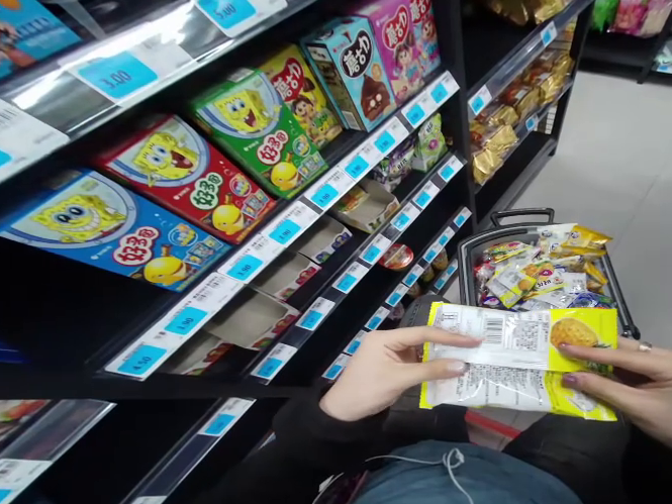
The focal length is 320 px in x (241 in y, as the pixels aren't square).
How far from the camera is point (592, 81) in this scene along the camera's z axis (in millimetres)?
1580

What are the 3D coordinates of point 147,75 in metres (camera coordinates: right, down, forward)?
(-0.126, -0.168, 0.335)

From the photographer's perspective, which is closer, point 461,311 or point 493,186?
point 461,311

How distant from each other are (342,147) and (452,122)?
31.7cm

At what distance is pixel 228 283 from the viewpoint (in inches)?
18.69

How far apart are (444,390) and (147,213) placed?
1.158ft

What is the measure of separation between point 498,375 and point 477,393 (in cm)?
2.2

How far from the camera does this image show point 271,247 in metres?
0.493

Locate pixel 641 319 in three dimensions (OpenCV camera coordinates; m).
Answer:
(1.039, 0.293, 0.836)

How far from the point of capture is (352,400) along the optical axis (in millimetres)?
219

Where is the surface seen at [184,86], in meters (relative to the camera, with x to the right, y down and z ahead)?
(-0.125, -0.197, 0.405)

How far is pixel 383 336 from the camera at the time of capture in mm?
232

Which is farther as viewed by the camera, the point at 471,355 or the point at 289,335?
the point at 289,335

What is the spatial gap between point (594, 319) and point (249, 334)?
581 mm

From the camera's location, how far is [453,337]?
208mm

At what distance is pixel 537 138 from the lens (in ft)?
4.634

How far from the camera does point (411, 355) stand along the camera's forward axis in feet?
0.800

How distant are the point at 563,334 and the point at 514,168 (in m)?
1.470

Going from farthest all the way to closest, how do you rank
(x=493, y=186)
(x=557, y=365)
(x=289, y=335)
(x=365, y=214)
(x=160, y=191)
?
(x=493, y=186) > (x=365, y=214) > (x=289, y=335) > (x=160, y=191) > (x=557, y=365)

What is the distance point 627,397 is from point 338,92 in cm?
56.1

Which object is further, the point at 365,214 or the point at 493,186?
the point at 493,186

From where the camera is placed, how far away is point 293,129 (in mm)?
456

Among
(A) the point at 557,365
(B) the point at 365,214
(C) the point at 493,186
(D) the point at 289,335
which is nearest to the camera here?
(A) the point at 557,365
